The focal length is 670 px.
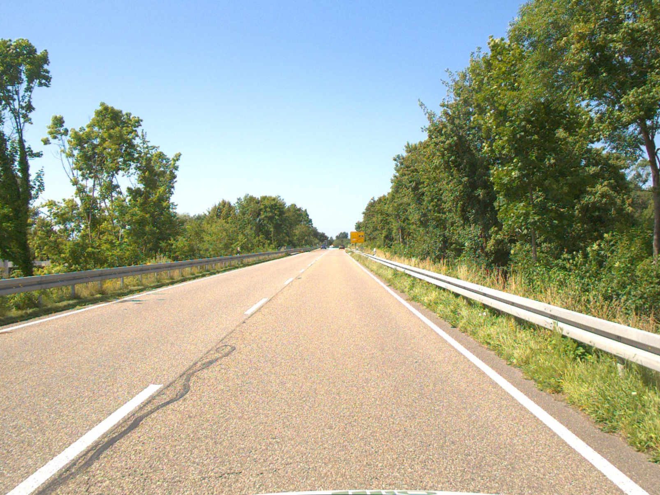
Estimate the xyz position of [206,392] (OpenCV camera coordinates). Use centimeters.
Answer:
(-130, 146, 706)

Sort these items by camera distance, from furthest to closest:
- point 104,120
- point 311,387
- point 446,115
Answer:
point 104,120 → point 446,115 → point 311,387

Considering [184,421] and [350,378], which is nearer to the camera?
[184,421]

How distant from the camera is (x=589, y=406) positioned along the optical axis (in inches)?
239

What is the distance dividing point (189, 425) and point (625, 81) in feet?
40.8

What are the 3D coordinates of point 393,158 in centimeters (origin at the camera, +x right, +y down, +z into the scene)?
(654, -871, 6811)

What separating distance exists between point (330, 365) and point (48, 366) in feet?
11.7

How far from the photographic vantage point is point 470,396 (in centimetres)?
683

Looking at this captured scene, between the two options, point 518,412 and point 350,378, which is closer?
point 518,412

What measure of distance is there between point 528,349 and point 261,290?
581 inches

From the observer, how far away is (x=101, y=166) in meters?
48.5

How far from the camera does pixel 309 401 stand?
6.52 meters

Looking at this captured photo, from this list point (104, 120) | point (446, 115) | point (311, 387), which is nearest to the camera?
point (311, 387)

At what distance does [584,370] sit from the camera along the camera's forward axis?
6273 millimetres

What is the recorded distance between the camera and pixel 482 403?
645 cm

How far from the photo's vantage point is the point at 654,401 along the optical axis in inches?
214

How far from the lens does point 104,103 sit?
1671 inches

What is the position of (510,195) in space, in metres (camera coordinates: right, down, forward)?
(6.36, -1.75, 23.23)

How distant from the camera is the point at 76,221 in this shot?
49.5 metres

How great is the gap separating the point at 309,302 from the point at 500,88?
9.03m

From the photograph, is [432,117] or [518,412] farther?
[432,117]

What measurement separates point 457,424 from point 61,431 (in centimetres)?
330

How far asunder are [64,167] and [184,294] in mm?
25351
